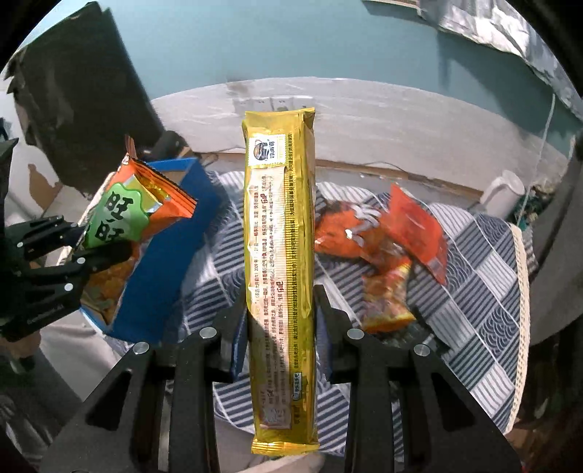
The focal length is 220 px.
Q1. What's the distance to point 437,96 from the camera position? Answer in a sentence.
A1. The z-distance from the camera to point 437,96 is 50.0 centimeters.

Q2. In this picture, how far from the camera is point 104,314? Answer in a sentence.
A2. The depth of point 104,314 is 15.8 centimeters.

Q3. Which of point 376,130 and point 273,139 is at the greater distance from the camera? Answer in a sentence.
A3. Depth comparison of point 376,130 and point 273,139: the farther is point 376,130.

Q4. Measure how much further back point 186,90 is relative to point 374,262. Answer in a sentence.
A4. How much farther point 186,90 is than point 374,262 from the camera: 50.4 centimeters.

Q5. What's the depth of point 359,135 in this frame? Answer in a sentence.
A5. Along the camera's viewing axis, point 359,135 is 76.5 centimeters out.

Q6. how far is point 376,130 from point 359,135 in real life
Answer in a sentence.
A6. distance from point 359,135 to point 376,130 is roughly 7.1 centimeters

